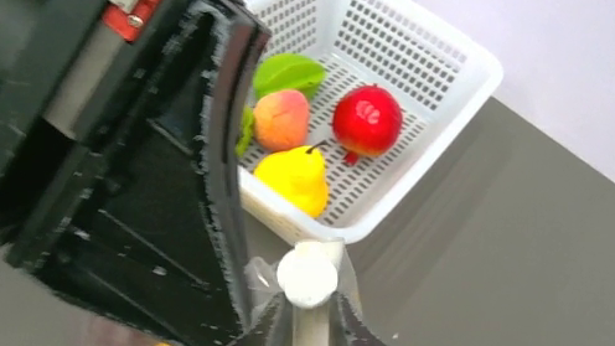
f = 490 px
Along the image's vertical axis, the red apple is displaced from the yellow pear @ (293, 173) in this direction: up.
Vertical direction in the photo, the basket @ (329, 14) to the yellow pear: down.
